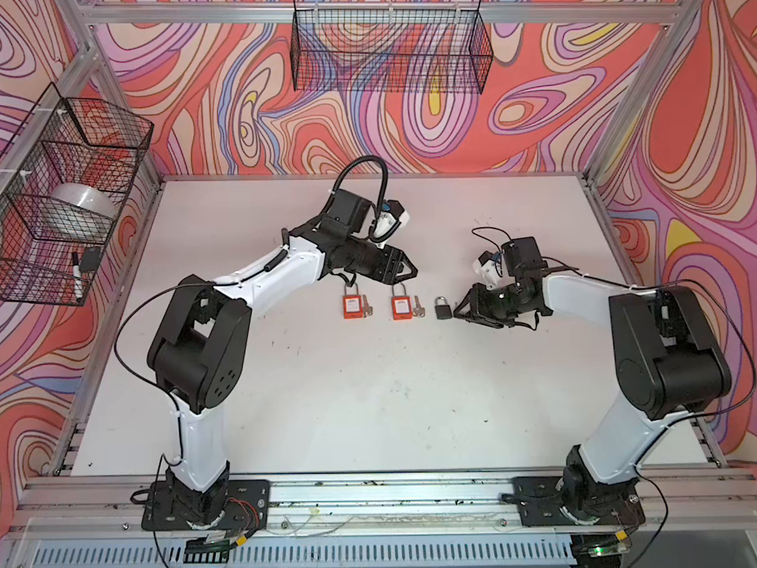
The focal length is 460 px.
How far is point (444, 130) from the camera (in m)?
1.185
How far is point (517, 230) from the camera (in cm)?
113.0
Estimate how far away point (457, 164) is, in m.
1.261
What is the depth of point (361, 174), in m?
1.279
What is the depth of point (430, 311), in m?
0.978
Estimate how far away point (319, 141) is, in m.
1.195
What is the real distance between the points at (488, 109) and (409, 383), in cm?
68.6
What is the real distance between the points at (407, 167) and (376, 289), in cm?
40.8
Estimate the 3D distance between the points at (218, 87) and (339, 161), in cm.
36.0
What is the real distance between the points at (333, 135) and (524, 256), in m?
0.591
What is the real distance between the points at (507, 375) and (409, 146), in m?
0.613
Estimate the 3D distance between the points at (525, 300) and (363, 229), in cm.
29.4
